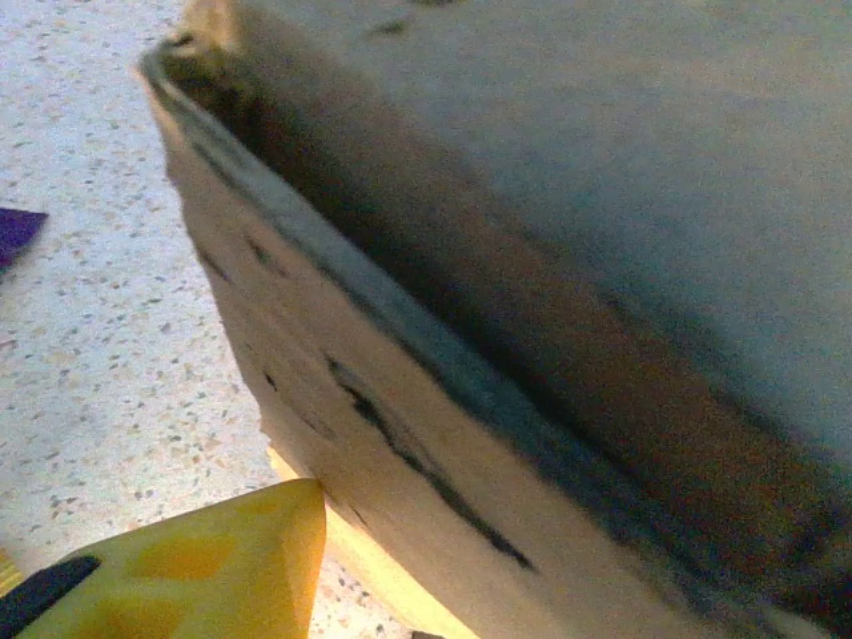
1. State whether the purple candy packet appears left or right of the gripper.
left
